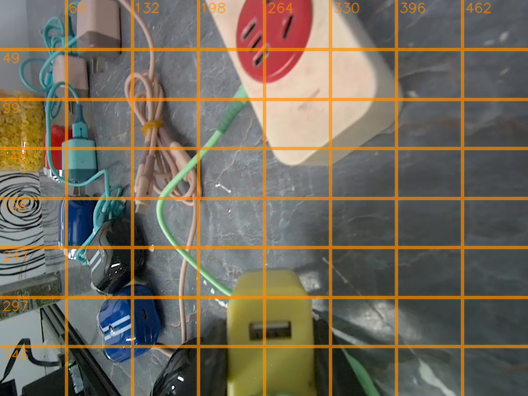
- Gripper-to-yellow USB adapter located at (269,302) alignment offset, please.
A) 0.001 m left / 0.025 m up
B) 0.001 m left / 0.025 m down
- A)
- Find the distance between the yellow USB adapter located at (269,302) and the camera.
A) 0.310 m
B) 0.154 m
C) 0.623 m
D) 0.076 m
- D)
